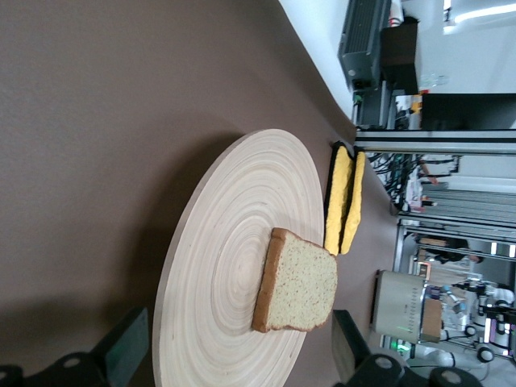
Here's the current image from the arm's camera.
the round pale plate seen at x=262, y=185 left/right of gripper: right
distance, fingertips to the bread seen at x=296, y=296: 23.3 cm
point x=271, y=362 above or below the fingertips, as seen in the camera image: below
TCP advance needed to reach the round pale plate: 17.4 cm
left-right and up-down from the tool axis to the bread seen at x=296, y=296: right 5.4 cm, down 7.8 cm
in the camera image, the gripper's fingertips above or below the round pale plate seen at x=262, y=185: below
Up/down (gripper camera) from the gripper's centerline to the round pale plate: up
